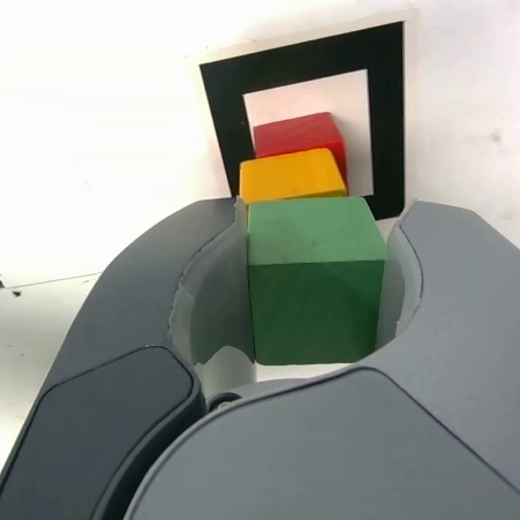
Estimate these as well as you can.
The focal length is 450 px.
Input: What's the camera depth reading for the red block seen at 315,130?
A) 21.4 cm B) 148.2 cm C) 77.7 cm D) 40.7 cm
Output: A
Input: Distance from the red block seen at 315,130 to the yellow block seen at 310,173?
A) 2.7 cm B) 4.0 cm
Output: B
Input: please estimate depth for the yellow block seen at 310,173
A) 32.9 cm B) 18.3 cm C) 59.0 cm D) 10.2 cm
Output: B
